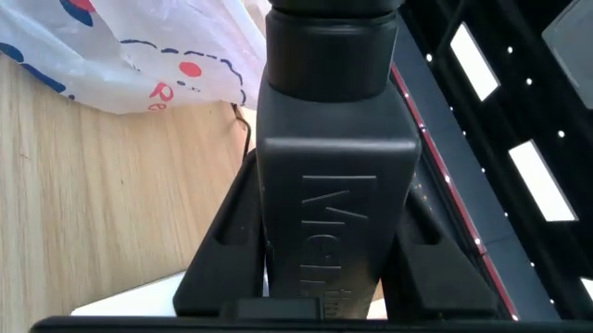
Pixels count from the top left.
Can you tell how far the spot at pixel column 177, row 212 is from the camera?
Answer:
21.4 cm
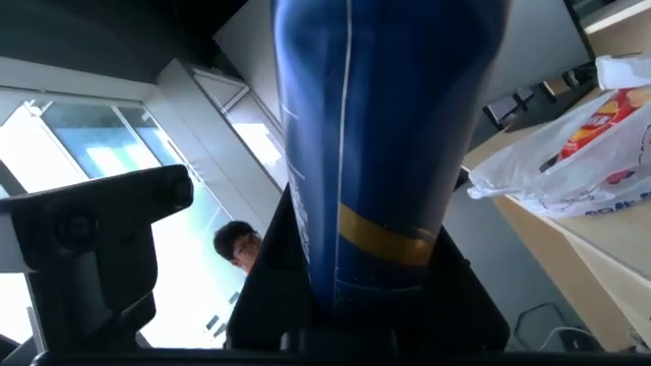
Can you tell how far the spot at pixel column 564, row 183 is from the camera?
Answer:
48.9 cm
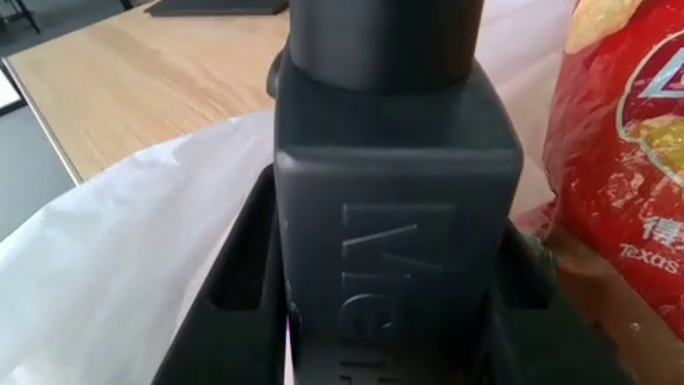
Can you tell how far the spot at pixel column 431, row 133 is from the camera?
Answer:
6.7 cm
